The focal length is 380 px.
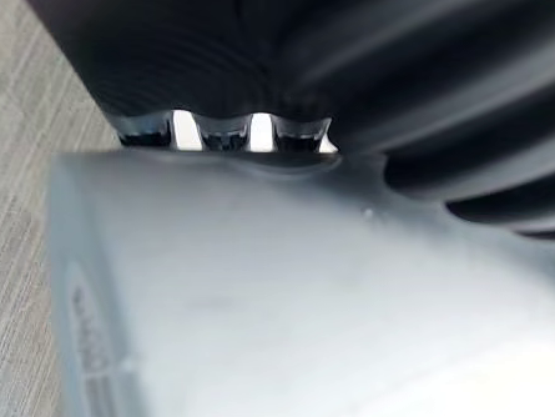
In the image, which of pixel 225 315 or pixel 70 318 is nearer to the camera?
pixel 225 315

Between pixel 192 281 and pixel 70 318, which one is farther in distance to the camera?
pixel 70 318

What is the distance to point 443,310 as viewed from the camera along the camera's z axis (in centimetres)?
7.2

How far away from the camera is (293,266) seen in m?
0.068

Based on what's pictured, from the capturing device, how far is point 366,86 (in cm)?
6.2

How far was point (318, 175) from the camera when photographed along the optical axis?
7.8 centimetres

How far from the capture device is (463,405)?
0.224ft

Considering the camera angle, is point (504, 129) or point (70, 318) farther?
point (70, 318)

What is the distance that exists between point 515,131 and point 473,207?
0.79 inches

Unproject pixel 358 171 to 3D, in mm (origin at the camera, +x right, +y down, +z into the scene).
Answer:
(18, -8, 80)

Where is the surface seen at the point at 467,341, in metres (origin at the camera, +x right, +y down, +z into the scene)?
(0.038, 0.026, 0.072)

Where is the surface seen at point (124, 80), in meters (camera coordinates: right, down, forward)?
(-0.030, -0.025, 0.078)

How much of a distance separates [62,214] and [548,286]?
10.6 cm

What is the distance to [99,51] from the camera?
0.235 ft

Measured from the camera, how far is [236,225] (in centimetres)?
7.0

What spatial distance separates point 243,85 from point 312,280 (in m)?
0.039

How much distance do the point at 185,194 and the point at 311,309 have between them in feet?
0.102

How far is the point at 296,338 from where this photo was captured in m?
0.063

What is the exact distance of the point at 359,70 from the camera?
0.194 feet

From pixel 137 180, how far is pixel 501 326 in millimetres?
79

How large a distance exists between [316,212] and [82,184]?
0.141ft
